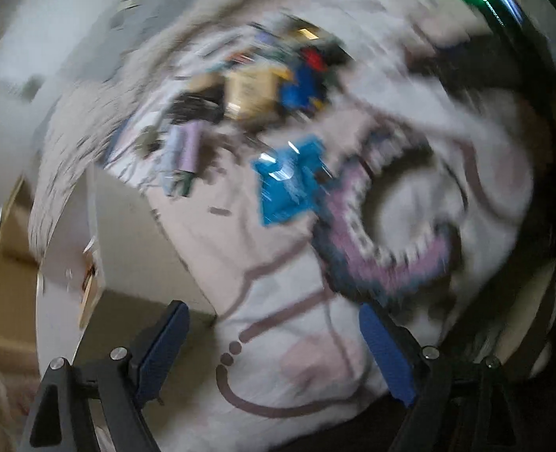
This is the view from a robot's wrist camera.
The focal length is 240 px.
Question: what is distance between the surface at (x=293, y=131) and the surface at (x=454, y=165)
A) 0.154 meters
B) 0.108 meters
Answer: A) 0.154 meters

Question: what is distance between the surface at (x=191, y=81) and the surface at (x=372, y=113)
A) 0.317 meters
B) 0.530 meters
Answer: A) 0.317 meters

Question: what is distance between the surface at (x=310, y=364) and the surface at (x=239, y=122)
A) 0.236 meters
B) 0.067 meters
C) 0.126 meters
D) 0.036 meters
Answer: A) 0.236 meters

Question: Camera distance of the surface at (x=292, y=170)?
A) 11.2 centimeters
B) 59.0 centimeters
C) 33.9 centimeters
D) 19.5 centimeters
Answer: D) 19.5 centimeters

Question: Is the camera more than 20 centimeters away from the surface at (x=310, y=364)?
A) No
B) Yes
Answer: A) No

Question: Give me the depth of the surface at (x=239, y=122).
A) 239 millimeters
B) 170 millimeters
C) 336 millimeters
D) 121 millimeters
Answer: A) 239 millimeters

